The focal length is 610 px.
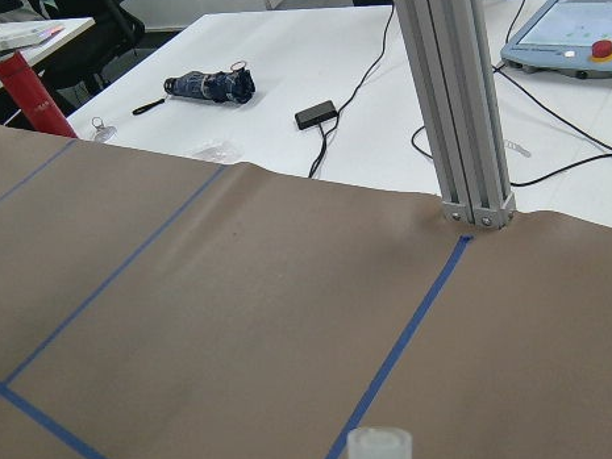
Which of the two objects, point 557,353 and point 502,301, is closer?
point 557,353

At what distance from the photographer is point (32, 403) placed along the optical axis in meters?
0.645

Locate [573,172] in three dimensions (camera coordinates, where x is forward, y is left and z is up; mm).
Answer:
(775, -346, 73)

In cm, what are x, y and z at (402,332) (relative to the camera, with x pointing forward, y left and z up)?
(54.5, -8.7, -9.3)

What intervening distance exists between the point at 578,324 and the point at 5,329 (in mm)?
654

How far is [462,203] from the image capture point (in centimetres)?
59.8

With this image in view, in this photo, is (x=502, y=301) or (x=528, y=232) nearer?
(x=502, y=301)

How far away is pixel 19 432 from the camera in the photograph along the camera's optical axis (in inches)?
24.41

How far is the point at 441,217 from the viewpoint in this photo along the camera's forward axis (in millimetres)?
636

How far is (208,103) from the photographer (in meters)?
1.304

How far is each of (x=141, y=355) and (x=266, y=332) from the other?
0.141 meters

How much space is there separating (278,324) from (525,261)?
24.6 cm

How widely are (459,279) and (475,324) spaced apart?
5.7 centimetres

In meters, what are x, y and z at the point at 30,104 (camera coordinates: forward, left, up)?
(1.268, 0.562, 0.256)

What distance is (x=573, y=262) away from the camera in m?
0.536

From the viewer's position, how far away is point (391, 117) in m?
1.025

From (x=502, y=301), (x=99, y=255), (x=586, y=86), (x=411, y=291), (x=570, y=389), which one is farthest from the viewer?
(x=586, y=86)

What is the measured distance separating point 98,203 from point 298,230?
37.3 centimetres

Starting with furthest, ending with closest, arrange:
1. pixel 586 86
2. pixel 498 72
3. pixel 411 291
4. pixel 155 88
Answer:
1. pixel 155 88
2. pixel 498 72
3. pixel 586 86
4. pixel 411 291

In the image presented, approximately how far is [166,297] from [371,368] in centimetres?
28.0

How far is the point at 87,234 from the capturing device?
86.4cm

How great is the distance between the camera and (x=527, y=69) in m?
0.973

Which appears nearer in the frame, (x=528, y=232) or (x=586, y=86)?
(x=528, y=232)
